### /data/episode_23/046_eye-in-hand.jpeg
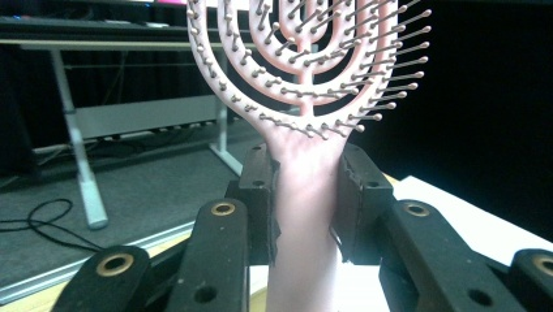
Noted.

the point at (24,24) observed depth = 26 inches
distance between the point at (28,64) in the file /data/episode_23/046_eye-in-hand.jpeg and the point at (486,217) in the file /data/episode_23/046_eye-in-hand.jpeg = 67 inches
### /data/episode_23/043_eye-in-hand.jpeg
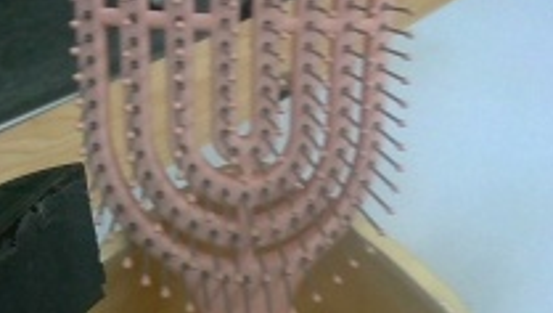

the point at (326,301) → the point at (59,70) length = 50 inches
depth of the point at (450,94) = 14 inches
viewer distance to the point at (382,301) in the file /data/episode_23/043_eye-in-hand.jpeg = 6 inches
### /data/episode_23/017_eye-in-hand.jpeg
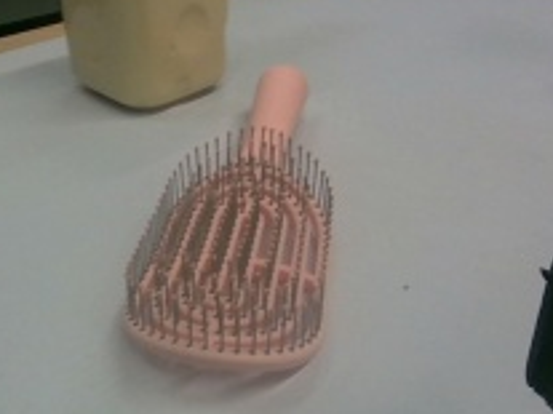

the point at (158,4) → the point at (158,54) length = 1 inch
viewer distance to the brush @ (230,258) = 9 inches
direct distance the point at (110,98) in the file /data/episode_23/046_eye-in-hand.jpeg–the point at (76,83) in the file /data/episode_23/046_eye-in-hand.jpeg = 6 inches
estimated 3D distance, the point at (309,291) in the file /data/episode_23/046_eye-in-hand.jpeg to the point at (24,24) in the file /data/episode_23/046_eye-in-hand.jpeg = 36 inches
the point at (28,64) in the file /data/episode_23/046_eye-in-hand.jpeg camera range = 49 inches
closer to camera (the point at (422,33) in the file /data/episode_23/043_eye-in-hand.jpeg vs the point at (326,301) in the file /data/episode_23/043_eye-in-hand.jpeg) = The point at (326,301) in the file /data/episode_23/043_eye-in-hand.jpeg
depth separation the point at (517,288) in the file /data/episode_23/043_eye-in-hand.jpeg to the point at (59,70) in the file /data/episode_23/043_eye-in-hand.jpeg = 42 inches
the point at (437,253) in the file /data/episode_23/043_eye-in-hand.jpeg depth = 11 inches
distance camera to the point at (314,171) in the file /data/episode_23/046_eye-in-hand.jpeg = 3 inches
